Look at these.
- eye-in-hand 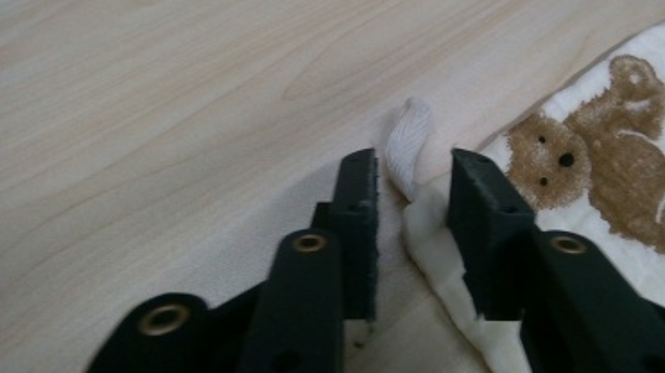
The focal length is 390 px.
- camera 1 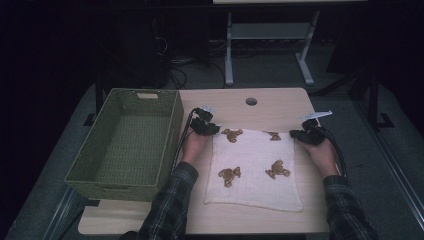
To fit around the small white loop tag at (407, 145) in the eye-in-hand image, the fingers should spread 1.1 cm.
